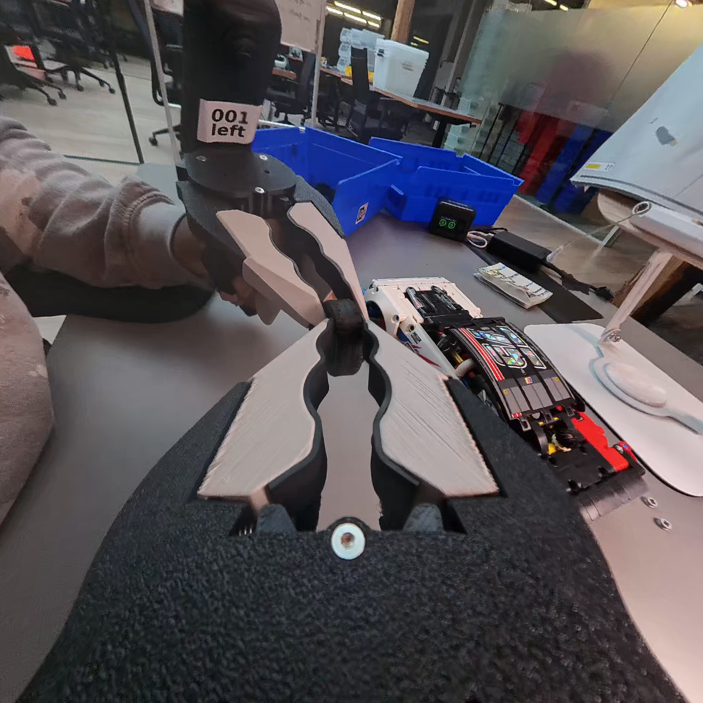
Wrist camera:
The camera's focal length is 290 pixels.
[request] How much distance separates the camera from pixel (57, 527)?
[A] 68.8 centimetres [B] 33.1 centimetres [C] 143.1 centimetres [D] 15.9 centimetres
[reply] D
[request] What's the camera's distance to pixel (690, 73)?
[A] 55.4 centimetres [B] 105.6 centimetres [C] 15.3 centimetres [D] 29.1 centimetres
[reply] D
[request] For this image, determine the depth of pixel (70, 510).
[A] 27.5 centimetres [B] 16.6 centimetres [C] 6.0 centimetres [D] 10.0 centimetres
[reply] B
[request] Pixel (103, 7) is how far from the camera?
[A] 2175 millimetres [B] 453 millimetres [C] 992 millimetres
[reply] A
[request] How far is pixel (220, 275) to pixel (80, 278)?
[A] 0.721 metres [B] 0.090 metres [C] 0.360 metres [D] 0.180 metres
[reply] D
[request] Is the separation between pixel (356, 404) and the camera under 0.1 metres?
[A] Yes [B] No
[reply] B
